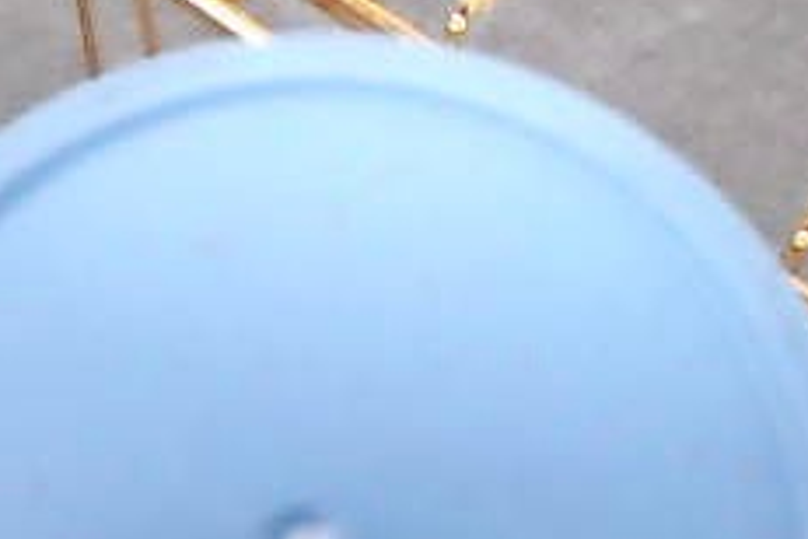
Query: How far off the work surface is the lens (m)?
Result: 0.321 metres
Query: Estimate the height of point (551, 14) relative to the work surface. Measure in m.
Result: 0.000 metres
